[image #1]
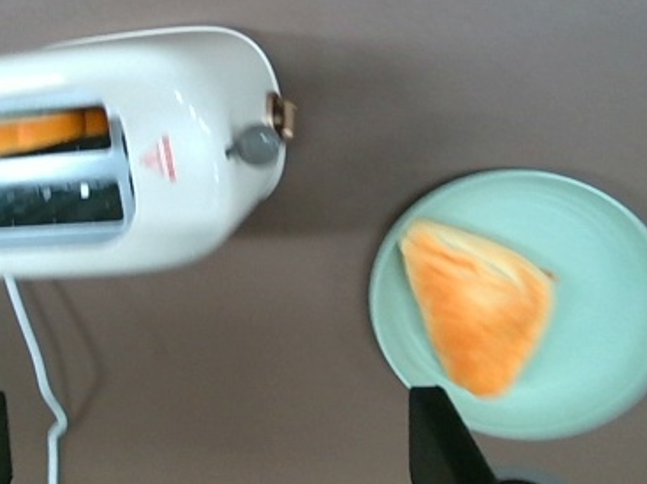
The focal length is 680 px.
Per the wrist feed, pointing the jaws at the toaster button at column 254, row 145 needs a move up.
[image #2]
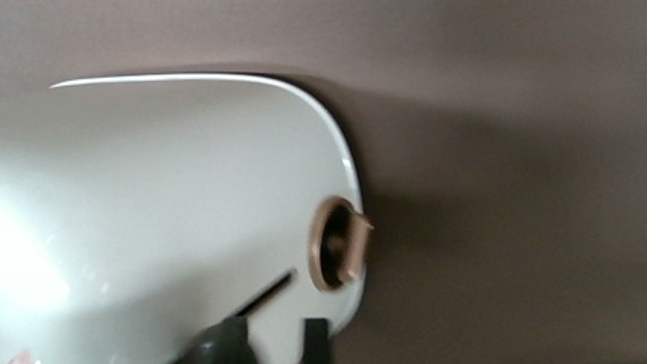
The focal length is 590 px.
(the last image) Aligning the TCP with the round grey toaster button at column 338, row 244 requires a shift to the right.
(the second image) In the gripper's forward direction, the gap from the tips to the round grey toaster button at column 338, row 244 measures 8.6 cm.
